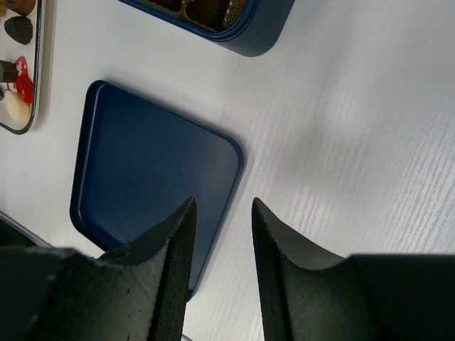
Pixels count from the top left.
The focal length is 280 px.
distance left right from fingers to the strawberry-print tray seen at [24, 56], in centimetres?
Left 24.4 cm
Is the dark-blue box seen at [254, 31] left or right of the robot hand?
Right
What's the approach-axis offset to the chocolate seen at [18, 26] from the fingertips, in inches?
9.4 in
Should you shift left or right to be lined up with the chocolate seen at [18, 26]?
Left
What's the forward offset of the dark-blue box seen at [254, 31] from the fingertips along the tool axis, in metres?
0.093 m
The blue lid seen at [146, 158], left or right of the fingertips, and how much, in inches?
Left 3.2 in
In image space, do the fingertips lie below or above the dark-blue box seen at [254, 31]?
Below
